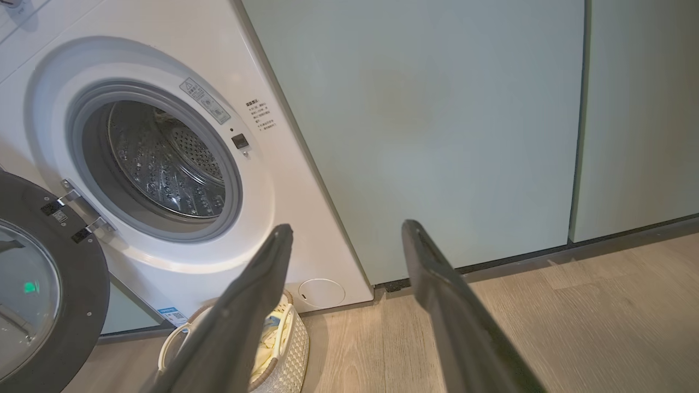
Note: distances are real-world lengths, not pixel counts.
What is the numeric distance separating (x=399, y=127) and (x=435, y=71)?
3.60 inches

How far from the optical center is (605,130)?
0.41m

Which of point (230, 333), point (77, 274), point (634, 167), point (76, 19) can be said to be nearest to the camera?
point (230, 333)

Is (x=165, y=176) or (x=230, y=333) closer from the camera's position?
(x=230, y=333)

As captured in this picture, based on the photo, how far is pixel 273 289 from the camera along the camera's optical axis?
0.273 feet

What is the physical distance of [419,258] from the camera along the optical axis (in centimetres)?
8.5

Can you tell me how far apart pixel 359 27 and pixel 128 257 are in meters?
0.68

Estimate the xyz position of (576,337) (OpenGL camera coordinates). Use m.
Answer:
(0.411, -0.258, -0.461)

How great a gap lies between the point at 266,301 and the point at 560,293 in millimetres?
672

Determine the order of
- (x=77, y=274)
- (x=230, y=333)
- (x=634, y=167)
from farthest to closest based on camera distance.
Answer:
(x=77, y=274)
(x=634, y=167)
(x=230, y=333)

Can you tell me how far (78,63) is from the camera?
38.4cm

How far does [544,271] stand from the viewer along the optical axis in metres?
0.59

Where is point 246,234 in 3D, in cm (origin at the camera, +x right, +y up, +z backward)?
(-21.6, -8.4, -56.1)

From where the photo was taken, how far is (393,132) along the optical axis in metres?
0.41

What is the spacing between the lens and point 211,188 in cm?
55.6

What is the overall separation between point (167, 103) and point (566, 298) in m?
0.82

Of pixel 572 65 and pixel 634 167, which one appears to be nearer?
pixel 572 65

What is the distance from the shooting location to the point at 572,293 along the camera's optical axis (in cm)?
52.7

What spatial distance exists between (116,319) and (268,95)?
82.7cm

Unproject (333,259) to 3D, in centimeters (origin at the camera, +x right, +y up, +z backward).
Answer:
(-3.1, -13.8, -56.6)

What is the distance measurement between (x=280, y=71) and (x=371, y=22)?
0.451 ft

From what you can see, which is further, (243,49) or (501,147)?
(501,147)

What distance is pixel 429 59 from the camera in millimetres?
361
